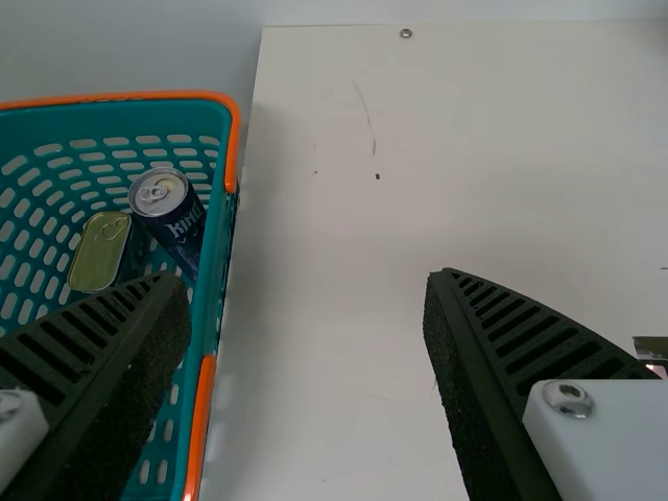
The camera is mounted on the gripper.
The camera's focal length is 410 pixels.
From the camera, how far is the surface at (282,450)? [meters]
0.280 meters
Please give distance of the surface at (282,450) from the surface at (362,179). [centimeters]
23.6 centimeters
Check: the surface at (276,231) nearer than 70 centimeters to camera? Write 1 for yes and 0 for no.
1
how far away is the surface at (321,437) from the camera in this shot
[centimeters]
28.3 centimeters
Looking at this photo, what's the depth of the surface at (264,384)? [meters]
0.301 meters
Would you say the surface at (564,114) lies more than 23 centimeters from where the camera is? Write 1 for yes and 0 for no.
1
